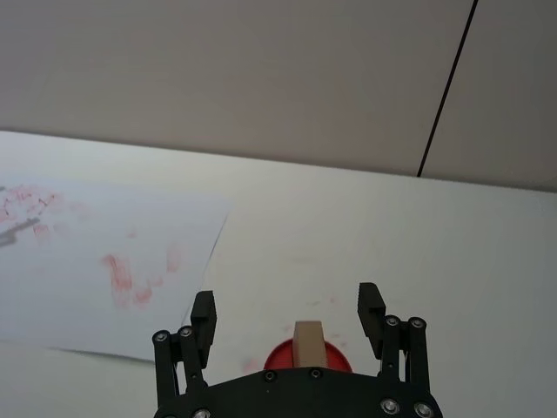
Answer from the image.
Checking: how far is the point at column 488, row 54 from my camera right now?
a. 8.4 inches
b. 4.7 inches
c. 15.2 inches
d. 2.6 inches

c.

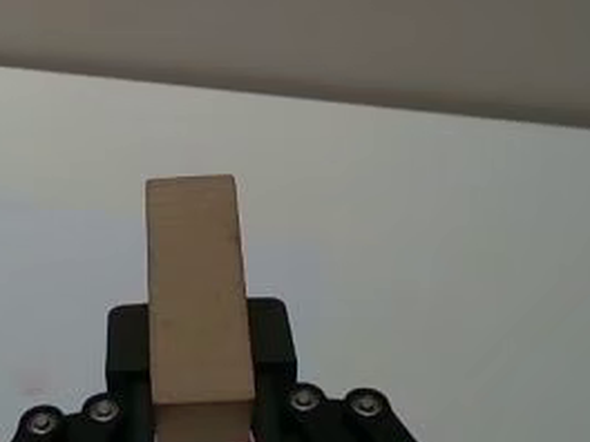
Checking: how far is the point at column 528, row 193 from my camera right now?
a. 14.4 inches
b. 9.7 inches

a.

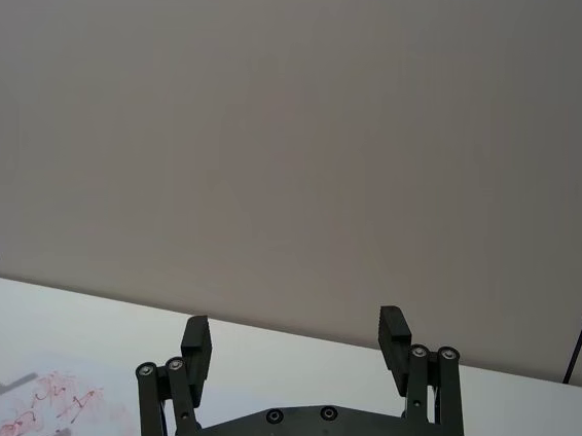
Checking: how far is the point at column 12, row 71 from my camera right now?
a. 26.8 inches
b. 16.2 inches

b.

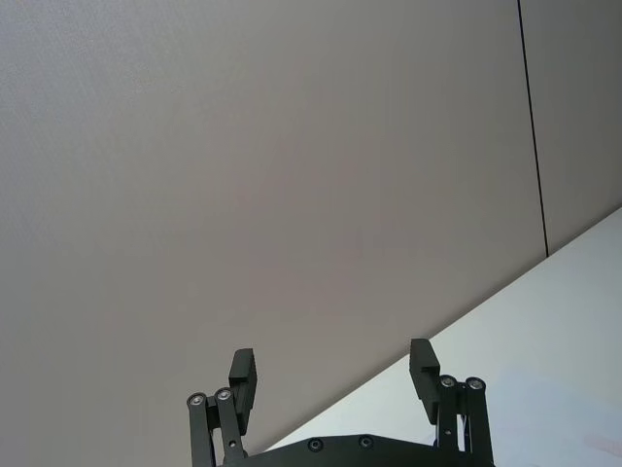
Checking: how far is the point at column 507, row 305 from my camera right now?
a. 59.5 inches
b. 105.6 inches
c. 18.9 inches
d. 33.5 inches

c.

